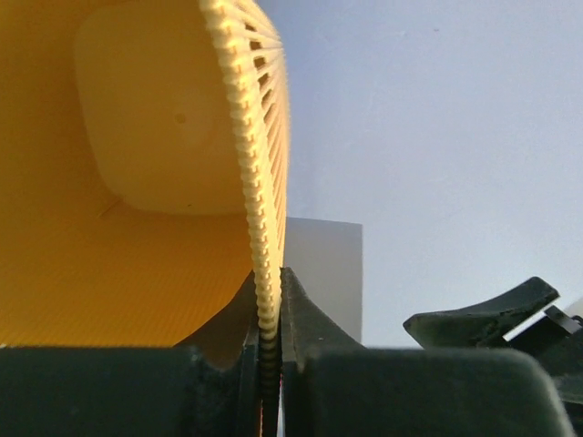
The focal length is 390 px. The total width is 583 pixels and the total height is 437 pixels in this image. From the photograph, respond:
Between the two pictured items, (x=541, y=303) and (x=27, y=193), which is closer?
(x=27, y=193)

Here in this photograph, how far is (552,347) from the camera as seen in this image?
0.890 feet

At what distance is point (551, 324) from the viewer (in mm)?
289

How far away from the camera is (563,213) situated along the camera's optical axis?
2.081 ft

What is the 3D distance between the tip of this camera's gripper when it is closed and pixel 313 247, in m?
0.22

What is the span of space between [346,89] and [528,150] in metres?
0.30

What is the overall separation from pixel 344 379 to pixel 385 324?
2.448 feet

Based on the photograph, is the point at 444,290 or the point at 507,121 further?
the point at 444,290

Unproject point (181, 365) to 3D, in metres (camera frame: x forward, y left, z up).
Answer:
(0.033, 0.009, -0.013)

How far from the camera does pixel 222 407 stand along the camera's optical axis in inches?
1.88

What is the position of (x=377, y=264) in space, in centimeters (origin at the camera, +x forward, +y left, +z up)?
(70.6, -15.3, -8.3)

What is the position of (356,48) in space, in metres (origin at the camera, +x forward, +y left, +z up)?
(0.618, -0.101, 0.266)

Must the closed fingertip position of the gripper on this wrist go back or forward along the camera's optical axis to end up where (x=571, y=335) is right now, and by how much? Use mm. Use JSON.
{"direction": "forward", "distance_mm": 120}

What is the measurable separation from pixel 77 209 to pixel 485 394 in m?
0.26

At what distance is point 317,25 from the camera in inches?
24.31

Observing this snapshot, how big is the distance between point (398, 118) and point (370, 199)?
0.460 ft

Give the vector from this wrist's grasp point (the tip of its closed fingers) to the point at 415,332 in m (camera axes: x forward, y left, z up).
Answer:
(0.123, -0.092, -0.059)

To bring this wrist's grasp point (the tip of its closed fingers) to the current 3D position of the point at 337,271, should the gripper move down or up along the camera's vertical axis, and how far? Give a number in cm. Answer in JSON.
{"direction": "down", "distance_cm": 2.8}

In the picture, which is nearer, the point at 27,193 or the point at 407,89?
the point at 27,193

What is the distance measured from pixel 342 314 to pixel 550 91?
507mm

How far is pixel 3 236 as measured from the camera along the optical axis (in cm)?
20.1

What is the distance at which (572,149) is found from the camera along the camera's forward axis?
60.8cm

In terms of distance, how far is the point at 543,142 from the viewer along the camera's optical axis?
2.007 ft

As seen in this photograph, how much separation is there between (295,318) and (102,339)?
0.445ft

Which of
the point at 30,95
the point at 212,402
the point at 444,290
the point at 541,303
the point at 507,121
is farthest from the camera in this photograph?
the point at 444,290

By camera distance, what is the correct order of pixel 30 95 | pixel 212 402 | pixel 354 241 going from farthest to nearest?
pixel 354 241
pixel 30 95
pixel 212 402

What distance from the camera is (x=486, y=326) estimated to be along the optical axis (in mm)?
283
